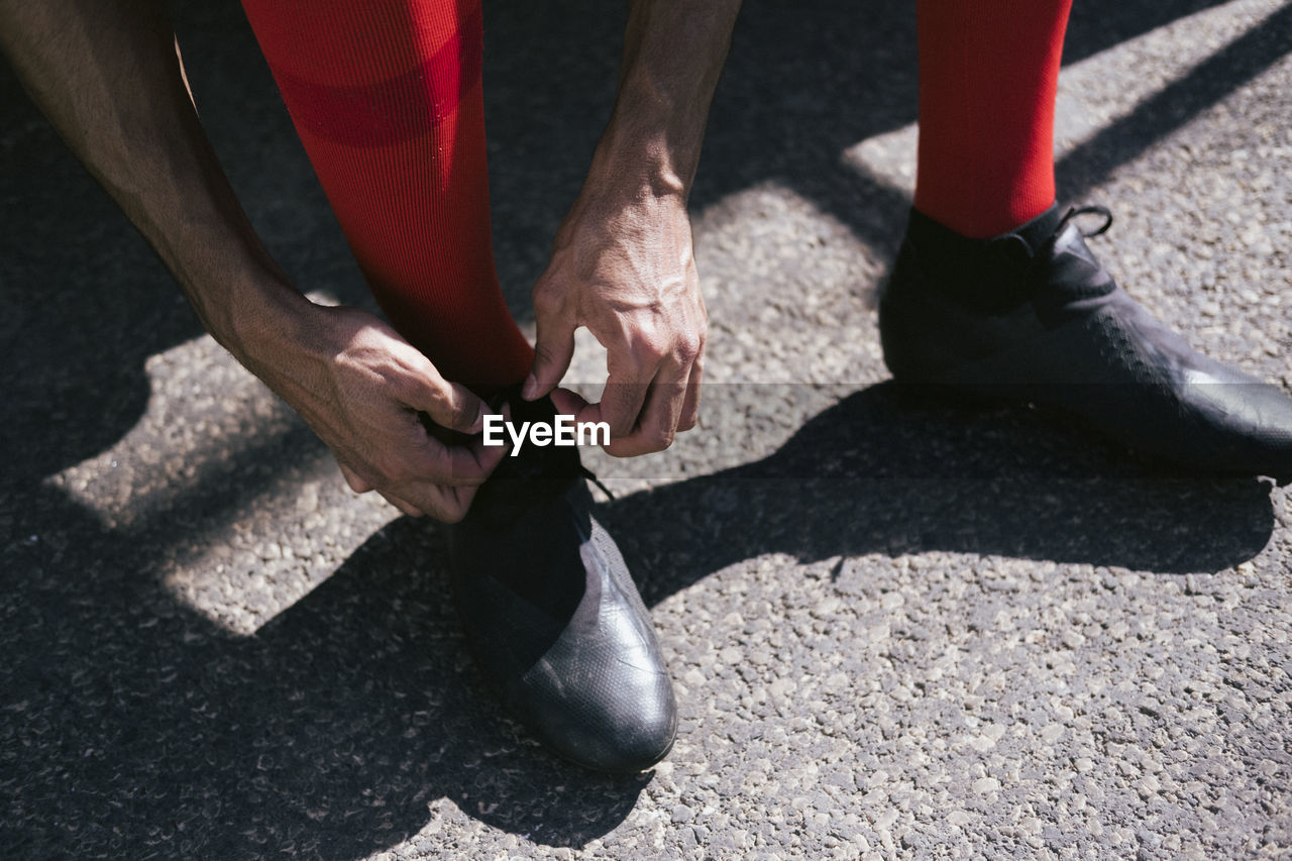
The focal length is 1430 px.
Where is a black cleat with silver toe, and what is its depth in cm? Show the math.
Location: (559, 612)
Edges: (511, 400), (624, 772)
Size in the image = √((624 − 511)² + (772 − 400)²) = 389 px
Physical size ≈ 22.0 cm
Depth = focal length × physical size ÷ size in the image = 1430 × 22.0 ÷ 389 = 80.9 cm
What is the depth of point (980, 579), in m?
0.863
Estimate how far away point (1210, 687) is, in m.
0.801
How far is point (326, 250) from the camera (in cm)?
109.4
